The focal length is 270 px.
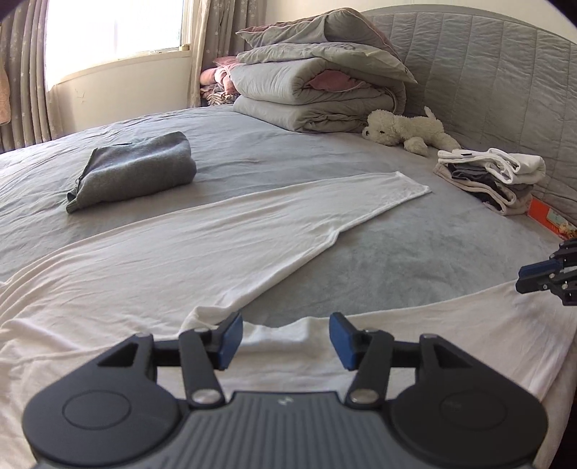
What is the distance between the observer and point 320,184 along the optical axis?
1.406 feet

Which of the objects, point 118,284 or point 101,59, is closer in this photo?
point 118,284

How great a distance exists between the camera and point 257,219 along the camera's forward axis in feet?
1.058

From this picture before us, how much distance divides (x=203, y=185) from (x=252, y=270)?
222 millimetres

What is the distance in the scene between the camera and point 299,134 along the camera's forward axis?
73.2cm

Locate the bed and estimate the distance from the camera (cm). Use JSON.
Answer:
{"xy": [397, 260], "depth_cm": 27.2}

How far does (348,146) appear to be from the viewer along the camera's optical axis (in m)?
0.655

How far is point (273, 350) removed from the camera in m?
0.173

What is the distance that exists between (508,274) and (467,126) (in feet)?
2.452

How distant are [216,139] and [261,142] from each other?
0.134 meters

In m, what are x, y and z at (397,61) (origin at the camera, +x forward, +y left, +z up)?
(0.710, -0.398, 0.681)

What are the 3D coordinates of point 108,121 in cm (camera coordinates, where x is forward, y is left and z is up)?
(180.6, 156.9, 117.7)

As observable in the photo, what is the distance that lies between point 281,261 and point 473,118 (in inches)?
36.35

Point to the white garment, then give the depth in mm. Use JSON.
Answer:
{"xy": [202, 253], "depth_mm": 262}

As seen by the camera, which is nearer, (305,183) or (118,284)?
(118,284)

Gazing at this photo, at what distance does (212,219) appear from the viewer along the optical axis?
1.044ft

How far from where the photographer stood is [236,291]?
21.6 cm

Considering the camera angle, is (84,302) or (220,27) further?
(220,27)

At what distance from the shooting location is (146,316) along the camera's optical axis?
190 millimetres
